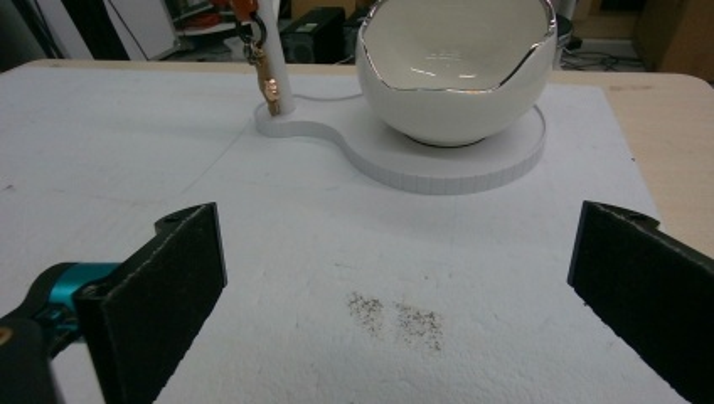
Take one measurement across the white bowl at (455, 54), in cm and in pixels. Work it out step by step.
True span ≈ 12.2 cm
Opposite edges: (359, 73), (549, 73)
Span in the image = 549 − 359 = 190 px
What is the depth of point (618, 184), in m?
0.248
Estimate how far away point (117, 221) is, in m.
0.265
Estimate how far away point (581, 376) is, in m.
0.159
